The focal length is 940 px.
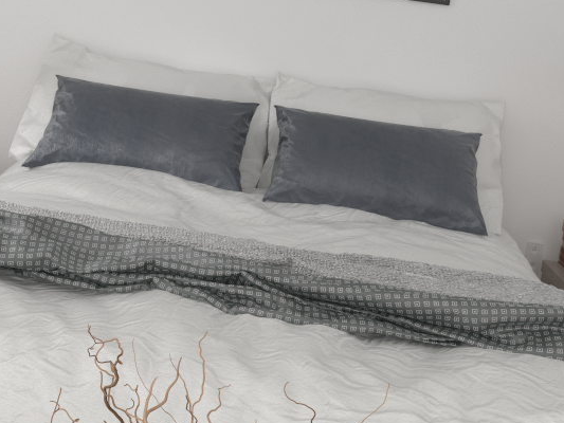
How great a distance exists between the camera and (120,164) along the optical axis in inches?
135

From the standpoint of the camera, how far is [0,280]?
2.25 metres

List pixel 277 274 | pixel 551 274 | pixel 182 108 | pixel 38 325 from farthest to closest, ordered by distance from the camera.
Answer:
pixel 551 274 > pixel 182 108 > pixel 277 274 > pixel 38 325

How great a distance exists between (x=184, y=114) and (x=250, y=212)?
0.53 m

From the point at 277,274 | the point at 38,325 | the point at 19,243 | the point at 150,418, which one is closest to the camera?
the point at 150,418

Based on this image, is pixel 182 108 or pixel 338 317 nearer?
pixel 338 317

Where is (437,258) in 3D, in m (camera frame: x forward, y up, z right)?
(2.91, -0.14, 0.48)

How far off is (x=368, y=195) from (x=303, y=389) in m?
1.56

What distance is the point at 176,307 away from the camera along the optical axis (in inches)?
86.6

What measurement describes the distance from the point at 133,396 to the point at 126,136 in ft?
5.52

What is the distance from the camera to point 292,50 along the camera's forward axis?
158 inches

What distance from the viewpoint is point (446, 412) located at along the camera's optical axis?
1956mm

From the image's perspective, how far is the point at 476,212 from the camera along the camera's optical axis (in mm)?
3453

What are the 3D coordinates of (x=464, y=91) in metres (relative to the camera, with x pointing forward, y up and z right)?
(4.05, 0.52, 0.78)

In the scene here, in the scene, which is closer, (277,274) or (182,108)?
(277,274)

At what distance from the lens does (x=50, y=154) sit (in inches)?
135

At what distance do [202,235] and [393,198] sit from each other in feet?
3.13

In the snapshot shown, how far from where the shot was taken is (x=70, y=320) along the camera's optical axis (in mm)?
2092

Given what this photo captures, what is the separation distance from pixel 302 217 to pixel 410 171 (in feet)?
1.47

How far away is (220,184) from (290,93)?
2.11 feet

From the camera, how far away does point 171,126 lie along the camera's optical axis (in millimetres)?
3486

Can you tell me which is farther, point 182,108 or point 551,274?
point 551,274

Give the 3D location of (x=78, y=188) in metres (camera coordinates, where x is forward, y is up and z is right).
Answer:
(3.19, 0.08, -0.70)
